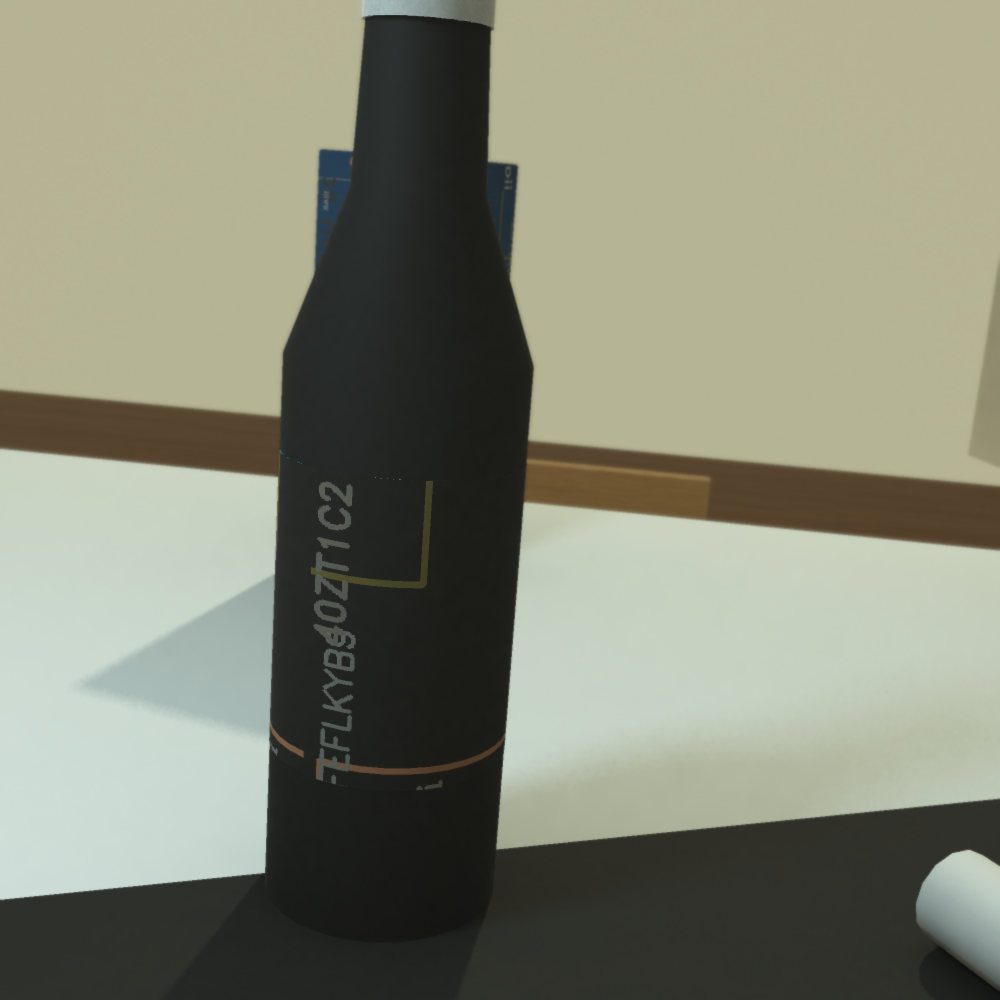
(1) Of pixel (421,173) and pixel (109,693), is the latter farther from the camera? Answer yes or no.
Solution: Yes
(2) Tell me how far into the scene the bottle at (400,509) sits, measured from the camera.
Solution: 298 millimetres
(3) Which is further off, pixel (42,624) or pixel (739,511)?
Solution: Pixel (739,511)
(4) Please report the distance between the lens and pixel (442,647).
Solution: 308 millimetres
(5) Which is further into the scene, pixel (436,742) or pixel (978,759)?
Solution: Pixel (978,759)
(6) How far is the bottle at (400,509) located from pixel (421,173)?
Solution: 74 millimetres
